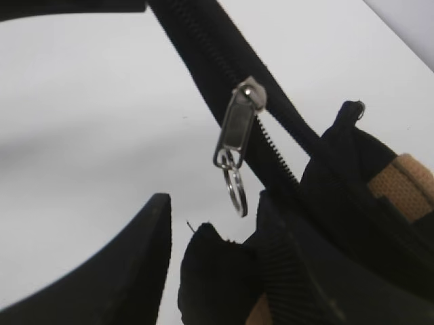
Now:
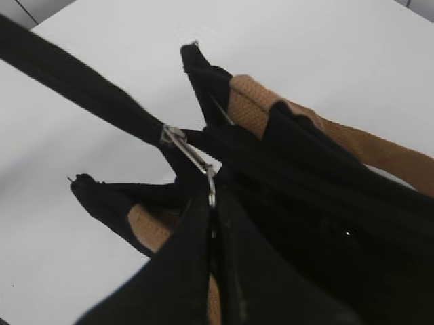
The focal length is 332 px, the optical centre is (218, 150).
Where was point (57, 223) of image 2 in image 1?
[69, 216]
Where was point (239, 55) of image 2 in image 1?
[313, 106]
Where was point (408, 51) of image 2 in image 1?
out of view
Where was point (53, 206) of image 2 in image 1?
[69, 196]
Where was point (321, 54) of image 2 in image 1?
[399, 135]
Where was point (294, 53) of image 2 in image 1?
[372, 124]
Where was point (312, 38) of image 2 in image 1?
[393, 116]
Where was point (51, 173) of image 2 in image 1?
[78, 159]
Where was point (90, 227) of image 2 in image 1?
[107, 235]
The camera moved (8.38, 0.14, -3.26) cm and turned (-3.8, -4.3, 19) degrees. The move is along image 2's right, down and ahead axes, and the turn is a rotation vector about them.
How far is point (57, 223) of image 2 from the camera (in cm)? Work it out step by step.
Match in image 1: (69, 216)
Lens distortion: small
With the camera's turn undone = (69, 216) rotated by (3.8, 4.3, -19) degrees = (124, 231)
Shift in x = 124 - 57 = 67 px
Pixels from centre = 124 - 218 = -94 px
Depth = (focal length · move right - pixels from centre · move ahead) / shift = (332 · 8.38 - (-94) · (-3.26)) / 67 = (2782.16 - 306.44) / 67 = 2475.72 / 67 = 37.0 cm
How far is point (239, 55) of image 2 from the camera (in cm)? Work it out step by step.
Match in image 1: (313, 106)
Lens distortion: small
With the camera's turn undone = (313, 106) rotated by (3.8, 4.3, -19) degrees = (318, 49)
Shift in x = 318 - 239 = 79 px
Pixels from centre = 318 - 218 = 100 px
Depth = (focal length · move right - pixels from centre · move ahead) / shift = (332 · 8.38 - 100 · (-3.26)) / 79 = (2782.16 - (-326)) / 79 = 3108.16 / 79 = 39.3 cm
